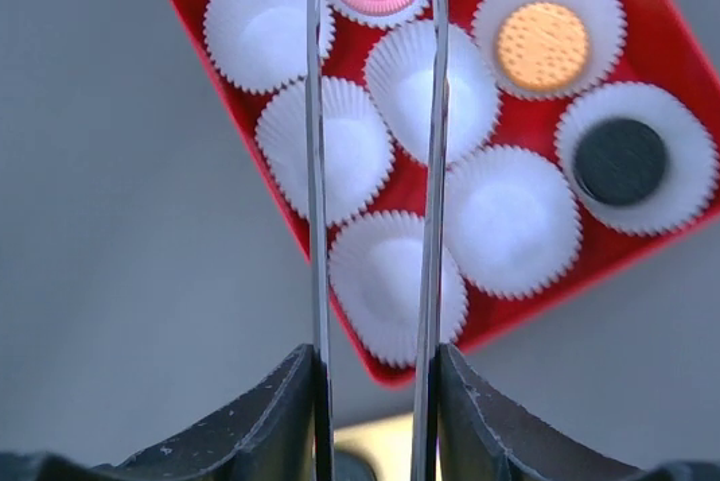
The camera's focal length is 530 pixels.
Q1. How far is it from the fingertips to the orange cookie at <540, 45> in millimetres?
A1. 215 millimeters.

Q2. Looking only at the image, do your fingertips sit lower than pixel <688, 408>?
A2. No.

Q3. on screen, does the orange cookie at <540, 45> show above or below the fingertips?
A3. Above.

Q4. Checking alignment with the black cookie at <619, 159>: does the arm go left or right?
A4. Right.

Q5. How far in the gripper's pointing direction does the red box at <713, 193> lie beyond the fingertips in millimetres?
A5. 119 millimeters.

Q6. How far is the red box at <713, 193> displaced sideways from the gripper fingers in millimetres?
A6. 163 millimeters right.

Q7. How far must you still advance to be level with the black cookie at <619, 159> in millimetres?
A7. 144 millimeters.

